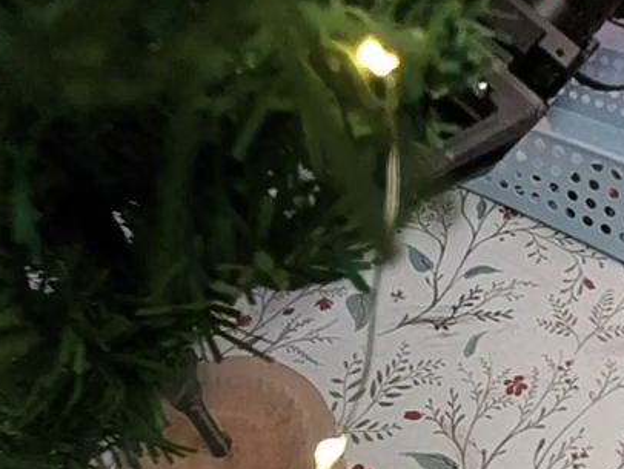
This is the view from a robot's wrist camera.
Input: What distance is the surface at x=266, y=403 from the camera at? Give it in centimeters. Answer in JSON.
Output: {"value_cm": 23.9}
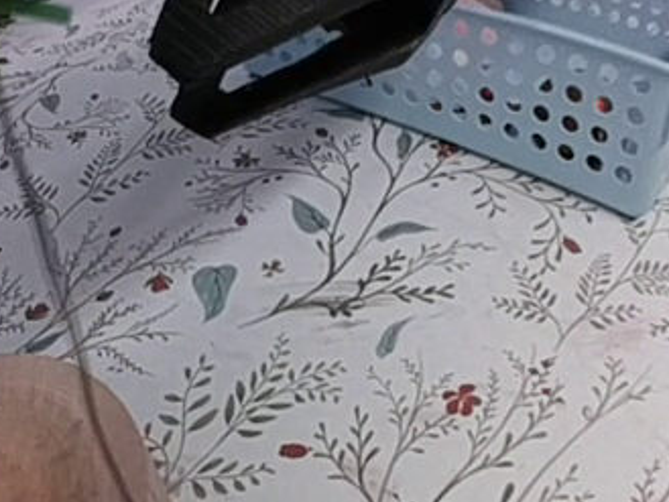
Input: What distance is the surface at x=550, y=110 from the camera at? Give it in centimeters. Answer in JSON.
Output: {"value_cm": 30.8}
